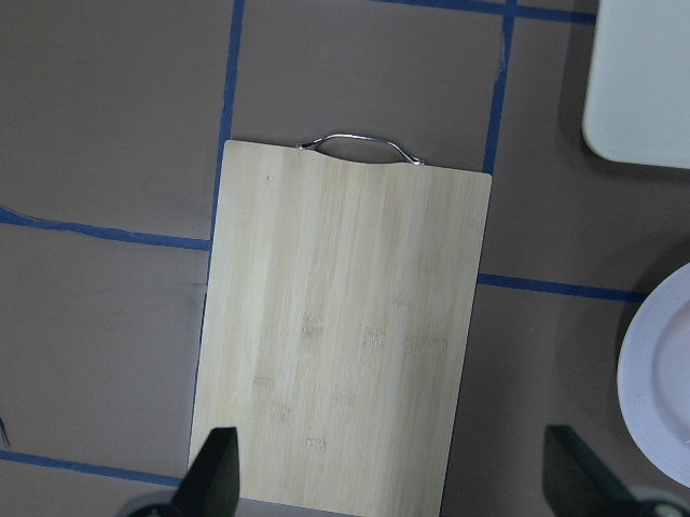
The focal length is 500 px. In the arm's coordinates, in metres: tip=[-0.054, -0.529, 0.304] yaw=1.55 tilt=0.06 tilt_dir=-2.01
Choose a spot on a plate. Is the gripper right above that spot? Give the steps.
Plate: at (654, 352)
Where the gripper would land: (379, 296)
Offset right in the image ≈ 0.240 m
Offset up in the image ≈ -0.049 m
Image right, in the arm's axes = (cos(yaw), sin(yaw)) = (cos(1.55), sin(1.55)) = (0.021, 1.000)
Image up, in the arm's axes = (-sin(yaw), cos(yaw)) = (-1.000, 0.021)
Move = offset right * image right + offset up * image up = 0.240 * (0.021, 1.000) + (-0.049) * (-1.000, 0.021) = (0.054, 0.239) m
New position = tip + move = (-0.054, -0.529) + (0.054, 0.239) = (0.000, -0.290) m
Length of the move = sqrt(0.054^2 + 0.239^2) = 0.245 m
Lined up (within 0.02 m)? 0.245 >= 0.02, so no
